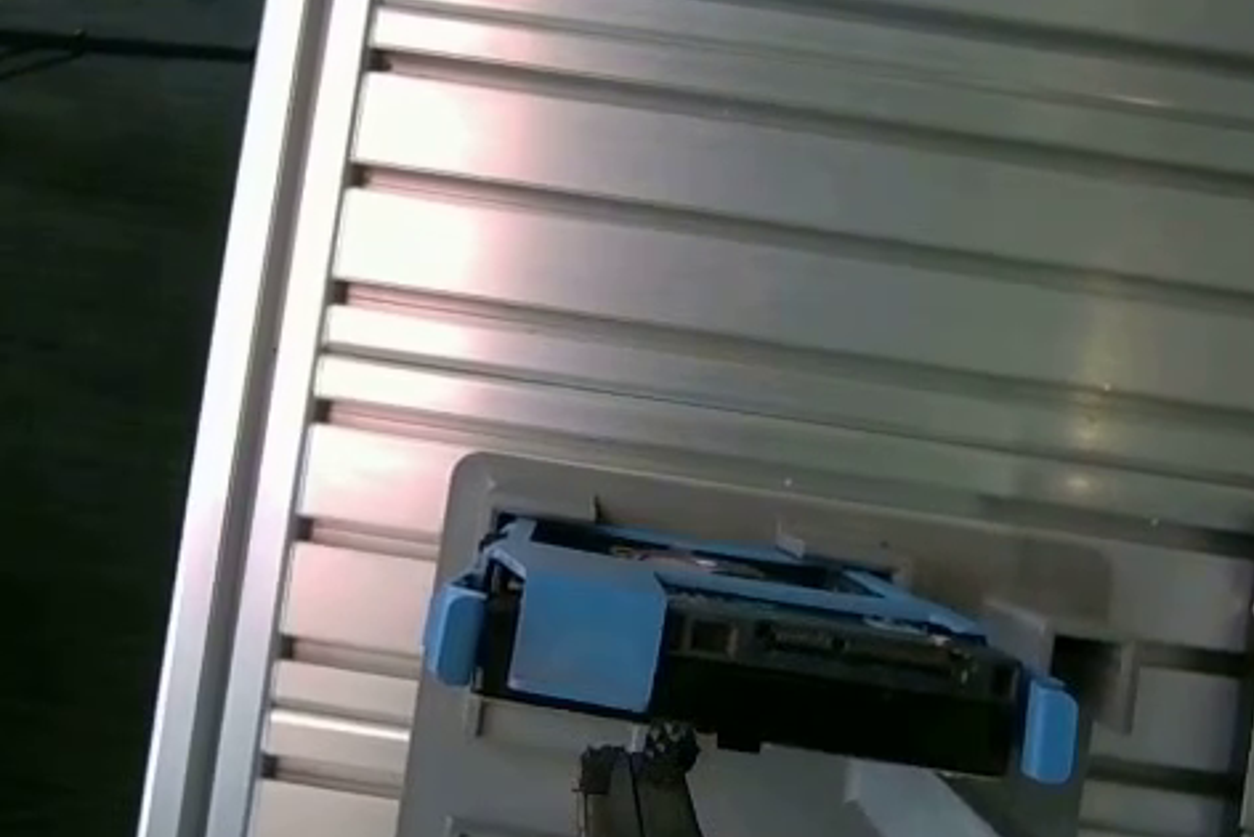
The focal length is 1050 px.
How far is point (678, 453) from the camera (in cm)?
35.0
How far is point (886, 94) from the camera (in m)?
0.35
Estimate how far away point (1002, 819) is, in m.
0.25
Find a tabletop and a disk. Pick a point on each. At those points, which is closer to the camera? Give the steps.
Tabletop: pixel (835, 184), depth ≈ 35.1 cm
Disk: pixel (742, 649), depth ≈ 19.4 cm
Compare the depths: 19.4 < 35.1
Closer to the camera: disk
